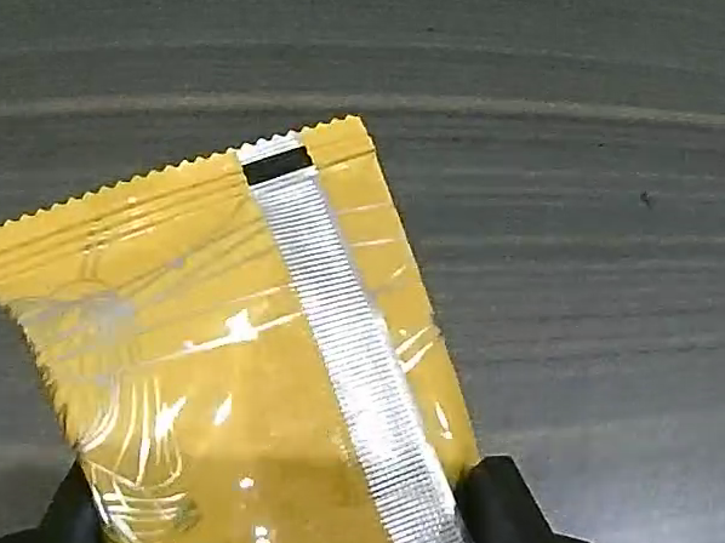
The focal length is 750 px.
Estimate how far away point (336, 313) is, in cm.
11.4
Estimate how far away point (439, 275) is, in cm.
14.4
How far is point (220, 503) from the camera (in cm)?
10.3
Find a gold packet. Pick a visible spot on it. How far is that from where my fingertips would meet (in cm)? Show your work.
Where the fingertips would meet: pixel (289, 467), depth ≈ 13.1 cm
Gold packet: pixel (226, 320), depth ≈ 11.1 cm
Ahead = object depth - fingertip depth = 11.1 - 13.1 = -2.0 cm
Right of the fingertips ≈ -0.9 cm
Down from the fingertips ≈ -2.8 cm
Total distance = sqrt(ahead^2 + right^2 + down^2) = sqrt((-2.0)^2 + (-0.9)^2 + (-2.8)^2) = 3.6 cm
